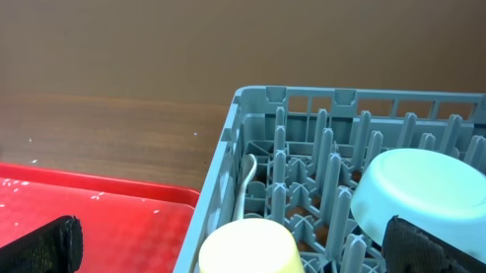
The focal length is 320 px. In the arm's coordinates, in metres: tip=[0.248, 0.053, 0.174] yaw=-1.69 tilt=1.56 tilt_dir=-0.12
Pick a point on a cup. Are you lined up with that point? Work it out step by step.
Cup: at (250, 264)
Going straight down, the gripper lands: below the image
Offset right in the image ≈ 0.009 m
Offset up in the image ≈ 0.047 m
Image right, in the arm's axes = (cos(yaw), sin(yaw)) = (cos(-1.69), sin(-1.69)) = (-0.119, -0.993)
Image up, in the arm's axes = (-sin(yaw), cos(yaw)) = (0.993, -0.119)
Move = offset right × image right + offset up × image up = 0.009 × (-0.119, -0.993) + 0.047 × (0.993, -0.119) = (0.046, -0.015) m
Target = tip + move = (0.248, 0.053) + (0.046, -0.015) = (0.294, 0.038) m
Length of the move = √(0.046² + (-0.015)²) = 0.048 m
Lined up (within 0.02 m)? 0.048 ≥ 0.02, so no
